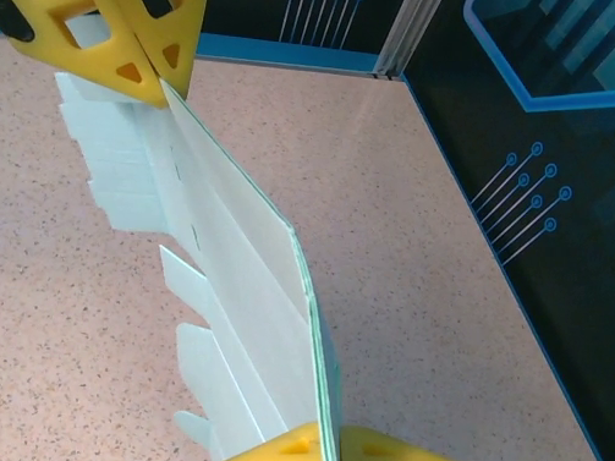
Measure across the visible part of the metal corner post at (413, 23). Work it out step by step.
Physical size ≈ 5.5 cm
Endpoints: (396, 15), (426, 30)
Size in the image = sqrt((426 - 396)^2 + (30 - 15)^2) = 34 px
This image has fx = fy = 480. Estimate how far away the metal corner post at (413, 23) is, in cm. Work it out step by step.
Depth = focal length * physical size / size in the image = 480 * 5.5 / 34 = 77.6 cm
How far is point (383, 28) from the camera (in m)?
0.818
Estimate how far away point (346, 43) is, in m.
0.823
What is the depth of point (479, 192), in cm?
71.3
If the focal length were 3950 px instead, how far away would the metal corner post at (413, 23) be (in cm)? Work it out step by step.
Depth = focal length * physical size / size in the image = 3950 * 5.5 / 34 = 639.0 cm
